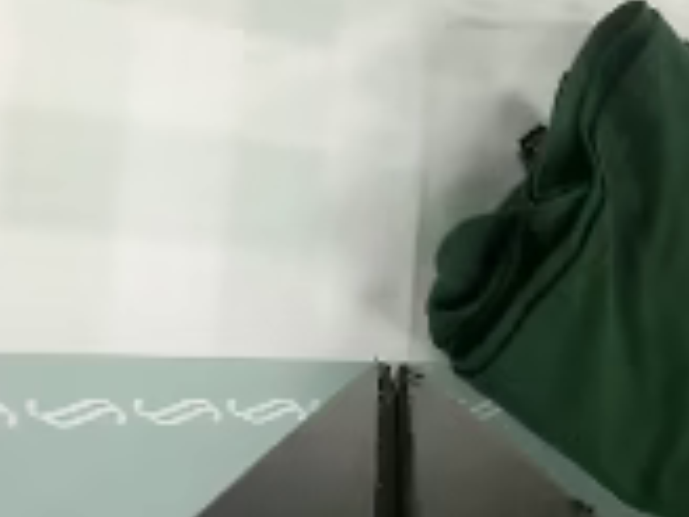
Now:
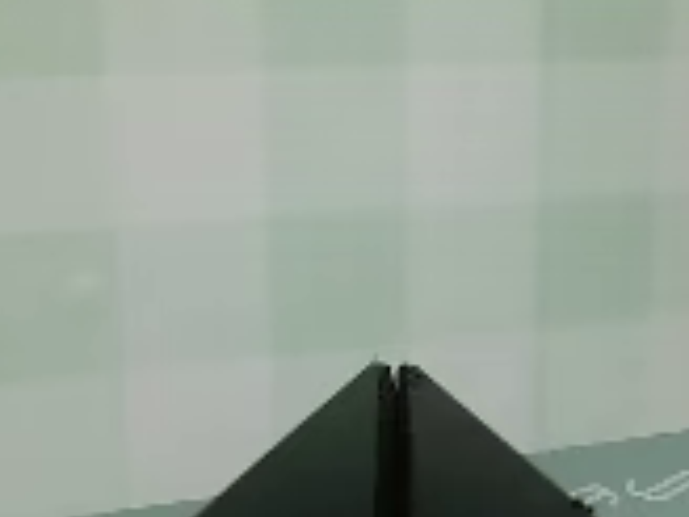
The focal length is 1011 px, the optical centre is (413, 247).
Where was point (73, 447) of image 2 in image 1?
[61, 292]
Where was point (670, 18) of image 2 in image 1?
[499, 58]
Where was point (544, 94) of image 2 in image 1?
[420, 90]
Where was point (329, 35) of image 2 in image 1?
[287, 15]
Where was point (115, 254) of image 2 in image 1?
[120, 139]
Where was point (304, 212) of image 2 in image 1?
[257, 137]
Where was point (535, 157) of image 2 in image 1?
[413, 133]
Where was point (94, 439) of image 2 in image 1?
[79, 288]
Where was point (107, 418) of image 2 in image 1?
[92, 272]
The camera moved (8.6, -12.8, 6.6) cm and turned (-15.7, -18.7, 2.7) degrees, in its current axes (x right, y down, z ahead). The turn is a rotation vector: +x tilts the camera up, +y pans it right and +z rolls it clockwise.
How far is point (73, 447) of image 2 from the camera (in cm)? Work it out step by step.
Match in image 1: (61, 292)
Lens distortion: small
Corrected for the turn = (61, 292) rotated by (15.7, 18.7, -2.7) degrees = (398, 22)
Shift in y = 22 - 447 = -425 px
Pixels from centre = 22 - 247 = -225 px
Depth = (focal length * move down - pixels from centre * move ahead) / shift = (1011 * (-12.8) - (-225) * 6.6) / (-425) = (-12940.8 - (-1485)) / (-425) = -11455.8 / (-425) = 27.0 cm
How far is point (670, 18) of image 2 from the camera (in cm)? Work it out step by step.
Match in image 1: (499, 58)
Lens distortion: small
Corrected for the turn = (499, 58) rotated by (15.7, 18.7, -2.7) degrees = (866, -302)
Shift in y = -302 - 18 = -320 px
Pixels from centre = -302 - 247 = -549 px
Depth = (focal length * move down - pixels from centre * move ahead) / shift = (1011 * (-12.8) - (-549) * 6.6) / (-320) = (-12940.8 - (-3623.4)) / (-320) = -9317.4 / (-320) = 29.1 cm
